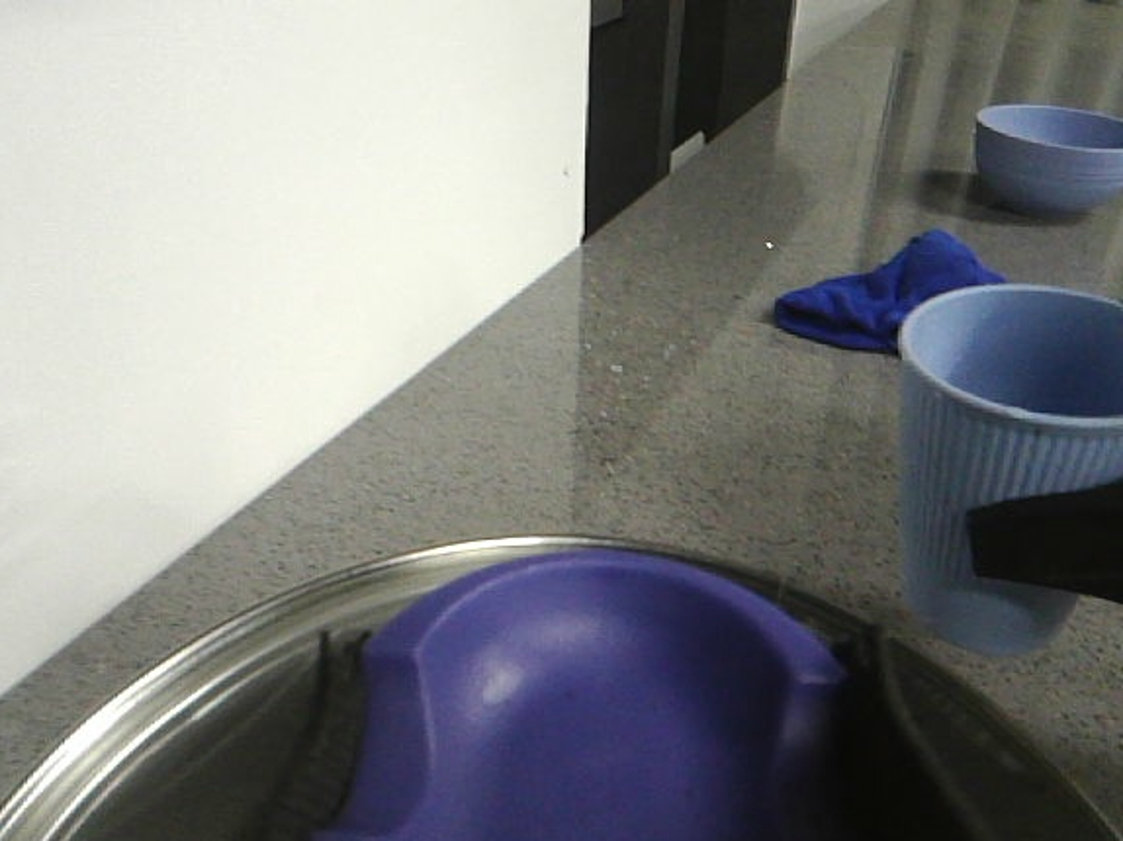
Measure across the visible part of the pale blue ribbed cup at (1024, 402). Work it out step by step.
Real span ≈ 11.8 cm
Edge pixels: (907, 600), (1089, 294)
Span in the image = √((1089 − 907)² + (600 − 294)²) = 356 px
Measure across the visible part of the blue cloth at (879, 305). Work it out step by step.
Real span ≈ 12.8 cm
Edge pixels: (805, 338), (981, 262)
Span in the image = √((981 − 805)² + (338 − 262)²) = 192 px
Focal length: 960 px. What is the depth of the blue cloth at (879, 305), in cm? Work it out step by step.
Depth = focal length × real span ÷ span in the image = 960 × 12.8 ÷ 192 = 64.0 cm
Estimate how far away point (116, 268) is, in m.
0.346
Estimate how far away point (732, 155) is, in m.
0.982
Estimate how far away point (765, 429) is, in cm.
54.0
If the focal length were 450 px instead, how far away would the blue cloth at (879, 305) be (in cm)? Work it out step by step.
Depth = focal length × real span ÷ span in the image = 450 × 12.8 ÷ 192 = 30.0 cm
